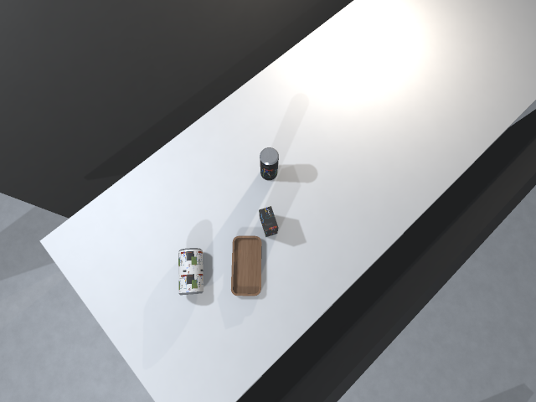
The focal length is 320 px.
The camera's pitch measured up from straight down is 16 degrees.
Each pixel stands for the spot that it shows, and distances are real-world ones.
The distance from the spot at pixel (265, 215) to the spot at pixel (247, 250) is 13.4 cm.
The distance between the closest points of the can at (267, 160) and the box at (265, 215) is 10.6 cm.
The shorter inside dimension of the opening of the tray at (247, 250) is 7.3 cm.
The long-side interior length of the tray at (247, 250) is 15.6 cm.
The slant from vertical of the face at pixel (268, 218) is 90 degrees.
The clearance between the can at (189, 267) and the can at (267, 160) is 28.4 cm.
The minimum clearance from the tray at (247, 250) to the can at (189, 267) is 7.5 cm.
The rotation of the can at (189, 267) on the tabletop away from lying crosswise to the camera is 85 degrees.
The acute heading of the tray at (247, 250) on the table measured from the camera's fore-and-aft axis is 0 degrees.
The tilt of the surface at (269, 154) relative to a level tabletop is 0 degrees.
